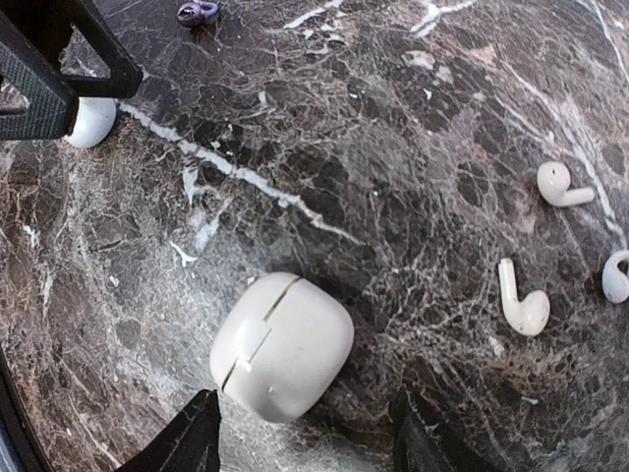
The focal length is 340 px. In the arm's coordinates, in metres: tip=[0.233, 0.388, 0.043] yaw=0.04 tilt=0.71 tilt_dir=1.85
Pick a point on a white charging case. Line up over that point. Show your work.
White charging case: at (282, 343)
Spot straight below the gripper: (313, 398)
Gap right in the picture ≈ -0.009 m
Gap up in the picture ≈ 0.019 m
Picture right, in the arm's axes = (cos(yaw), sin(yaw)) = (cos(0.04), sin(0.04)) = (0.999, 0.040)
Picture up, in the arm's axes = (-sin(yaw), cos(yaw)) = (-0.040, 0.999)
Move = gap right × picture right + gap up × picture up = -0.009 × (0.999, 0.040) + 0.019 × (-0.040, 0.999) = (-0.010, 0.019) m
New position = tip + move = (0.233, 0.388) + (-0.010, 0.019) = (0.223, 0.407) m
Length of the move = √((-0.010)² + 0.019²) = 0.021 m
Lined up before moving (within 0.02 m)? 0.021 ≥ 0.02, so no
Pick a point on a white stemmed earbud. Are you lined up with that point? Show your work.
White stemmed earbud: at (96, 112)
Spot straight below the gripper: (313, 398)
Gap right in the picture ≈ -0.130 m
Gap up in the picture ≈ 0.141 m
Picture right, in the arm's axes = (cos(yaw), sin(yaw)) = (cos(0.04), sin(0.04)) = (0.999, 0.040)
Picture up, in the arm's axes = (-sin(yaw), cos(yaw)) = (-0.040, 0.999)
Move = gap right × picture right + gap up × picture up = -0.130 × (0.999, 0.040) + 0.141 × (-0.040, 0.999) = (-0.136, 0.136) m
New position = tip + move = (0.233, 0.388) + (-0.136, 0.136) = (0.097, 0.524) m
Length of the move = √((-0.136)² + 0.136²) = 0.192 m
Lined up (within 0.02 m)? 0.192 ≥ 0.02, so no
